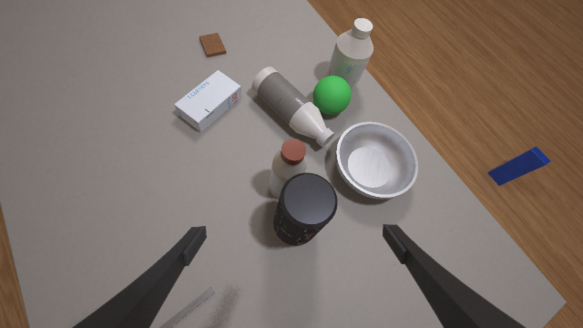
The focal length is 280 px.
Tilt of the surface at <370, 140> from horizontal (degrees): 36
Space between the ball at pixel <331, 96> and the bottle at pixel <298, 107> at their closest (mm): 8
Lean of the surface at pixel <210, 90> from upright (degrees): 90
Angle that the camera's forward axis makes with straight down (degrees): 26
